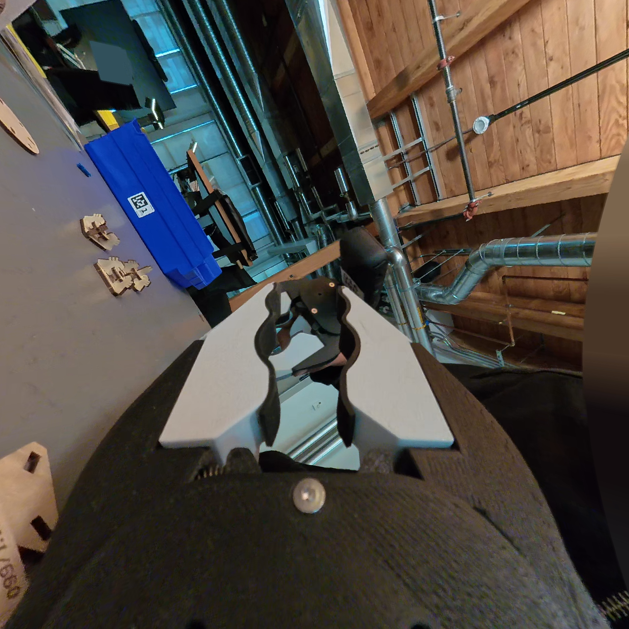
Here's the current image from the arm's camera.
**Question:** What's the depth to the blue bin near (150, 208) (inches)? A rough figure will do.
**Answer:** 19 inches.

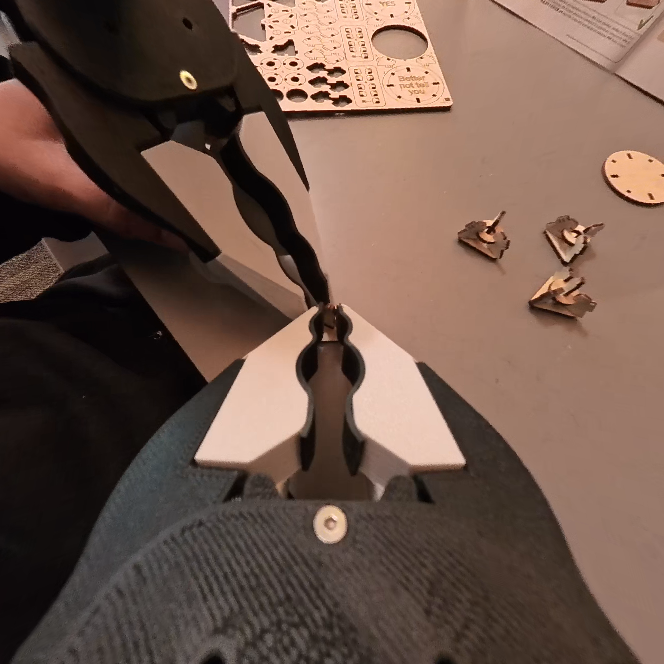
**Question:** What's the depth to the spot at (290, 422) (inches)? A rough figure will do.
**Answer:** 3 inches.

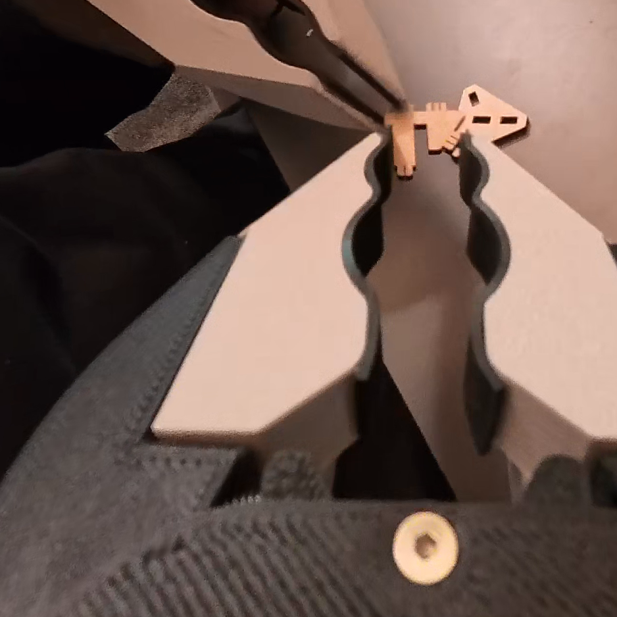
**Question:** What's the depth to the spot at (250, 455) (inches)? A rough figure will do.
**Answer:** 3 inches.

